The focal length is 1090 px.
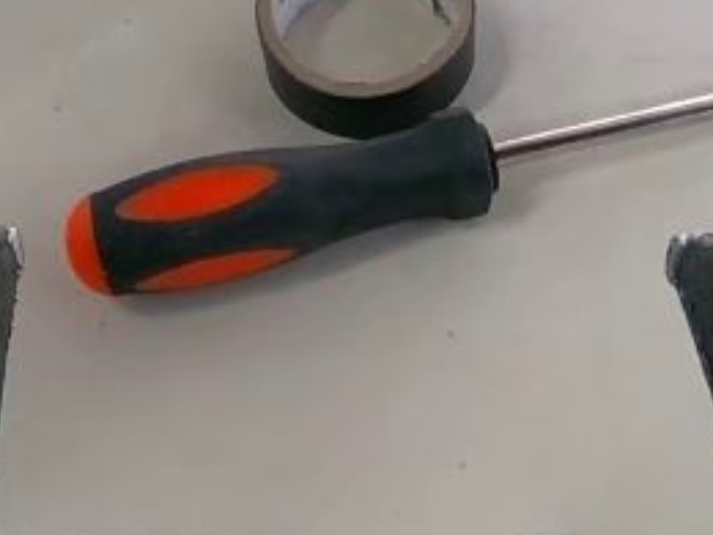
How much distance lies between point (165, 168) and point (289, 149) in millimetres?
26

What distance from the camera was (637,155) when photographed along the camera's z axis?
9.66 inches

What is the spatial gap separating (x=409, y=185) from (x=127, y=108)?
0.248 feet

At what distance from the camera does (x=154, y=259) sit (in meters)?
0.222

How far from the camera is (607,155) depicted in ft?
0.806

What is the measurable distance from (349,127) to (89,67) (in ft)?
0.231

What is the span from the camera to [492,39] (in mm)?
262

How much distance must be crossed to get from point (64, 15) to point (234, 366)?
4.41 inches

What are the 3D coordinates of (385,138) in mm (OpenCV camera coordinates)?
(6, -28, 236)

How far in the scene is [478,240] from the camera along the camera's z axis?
0.778 ft

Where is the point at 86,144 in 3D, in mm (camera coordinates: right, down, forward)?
(-64, -30, 255)

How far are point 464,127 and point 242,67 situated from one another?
0.202ft

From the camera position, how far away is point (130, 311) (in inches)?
9.24

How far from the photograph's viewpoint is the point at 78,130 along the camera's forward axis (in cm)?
25.7

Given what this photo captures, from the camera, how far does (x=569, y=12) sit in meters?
0.265

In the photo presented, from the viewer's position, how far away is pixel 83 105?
0.857 feet

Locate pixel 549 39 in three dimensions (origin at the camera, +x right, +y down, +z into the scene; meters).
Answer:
(0.046, -0.054, 0.261)
